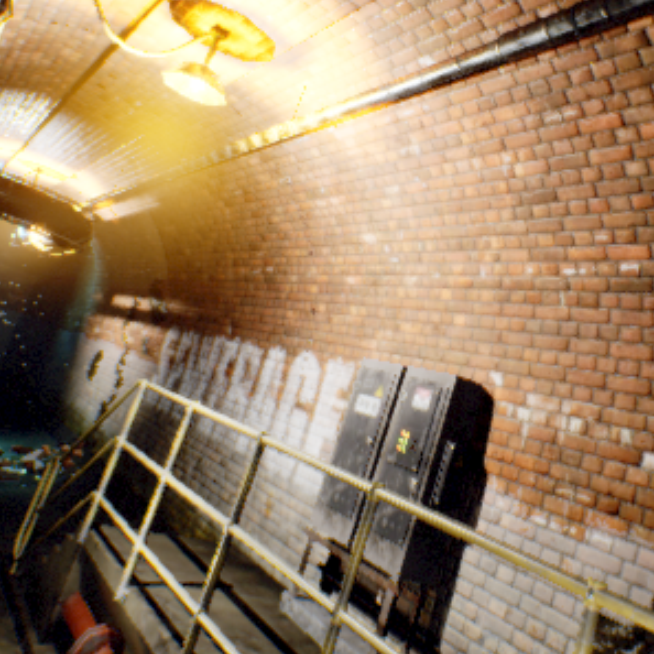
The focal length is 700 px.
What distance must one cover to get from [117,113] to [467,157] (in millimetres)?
4766

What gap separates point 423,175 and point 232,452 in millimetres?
4152

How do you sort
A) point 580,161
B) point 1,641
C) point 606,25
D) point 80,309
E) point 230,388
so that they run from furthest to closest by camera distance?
point 80,309, point 230,388, point 1,641, point 580,161, point 606,25

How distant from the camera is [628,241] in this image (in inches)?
144

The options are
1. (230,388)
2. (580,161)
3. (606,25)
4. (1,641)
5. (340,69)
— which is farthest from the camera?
(230,388)

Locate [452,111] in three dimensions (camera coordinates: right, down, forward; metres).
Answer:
(0.83, -1.43, 4.44)

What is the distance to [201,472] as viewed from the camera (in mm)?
8558

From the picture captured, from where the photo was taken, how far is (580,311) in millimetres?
4068

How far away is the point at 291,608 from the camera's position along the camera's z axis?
218 inches

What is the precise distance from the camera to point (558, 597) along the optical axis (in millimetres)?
3863

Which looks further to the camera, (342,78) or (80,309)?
(80,309)

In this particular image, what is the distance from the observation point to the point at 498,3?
350cm

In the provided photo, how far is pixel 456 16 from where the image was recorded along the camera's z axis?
3783 mm

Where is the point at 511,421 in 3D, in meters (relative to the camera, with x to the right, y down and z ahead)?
(1.21, 0.60, 4.50)

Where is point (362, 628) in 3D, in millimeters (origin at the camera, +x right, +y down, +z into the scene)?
(173, 1178, 2986)

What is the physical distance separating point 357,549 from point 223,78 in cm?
418

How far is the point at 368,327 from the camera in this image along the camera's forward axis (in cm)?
626

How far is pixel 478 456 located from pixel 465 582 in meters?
0.75

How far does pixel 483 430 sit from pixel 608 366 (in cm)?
111

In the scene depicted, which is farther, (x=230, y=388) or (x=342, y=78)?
(x=230, y=388)

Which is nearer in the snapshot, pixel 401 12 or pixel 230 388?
pixel 401 12

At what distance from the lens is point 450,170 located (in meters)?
4.81

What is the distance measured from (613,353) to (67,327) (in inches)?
639
